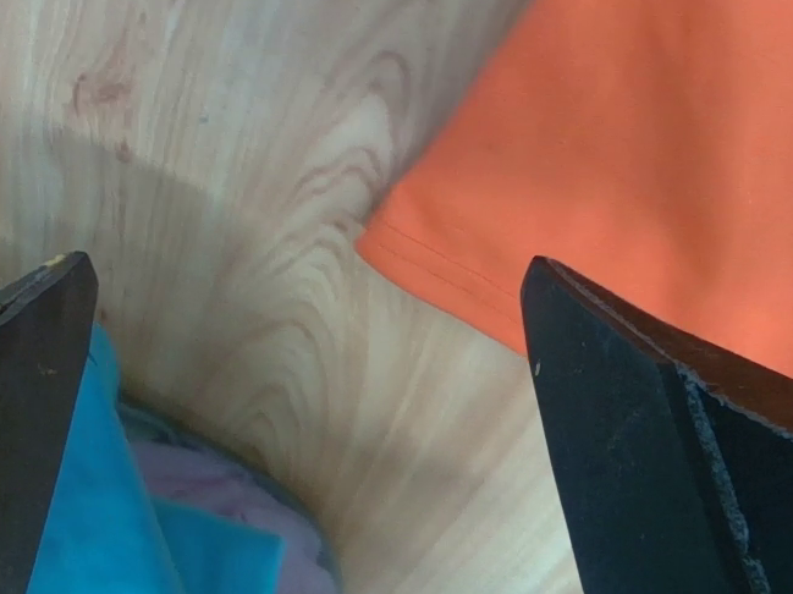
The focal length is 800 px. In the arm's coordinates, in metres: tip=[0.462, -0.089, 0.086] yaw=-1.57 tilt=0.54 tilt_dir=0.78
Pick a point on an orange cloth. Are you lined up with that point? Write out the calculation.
Orange cloth: pixel (766, 127)
Where the gripper would land: (420, 131)
Error right in the image ≈ 0.079 m
Error up in the image ≈ 0.015 m
Image right, in the arm's axes = (cos(yaw), sin(yaw)) = (cos(-1.57), sin(-1.57)) = (0.001, -1.000)
Image up, in the arm's axes = (-sin(yaw), cos(yaw)) = (1.000, 0.001)
Move = error right × image right + error up × image up = 0.079 × (0.001, -1.000) + 0.015 × (1.000, 0.001) = (0.015, -0.079) m
New position = tip + move = (0.462, -0.089) + (0.015, -0.079) = (0.477, -0.168) m
Distance to move = √(0.015² + (-0.079)²) = 0.080 m
Lined up (within 0.02 m)? 0.080 ≥ 0.02, so no
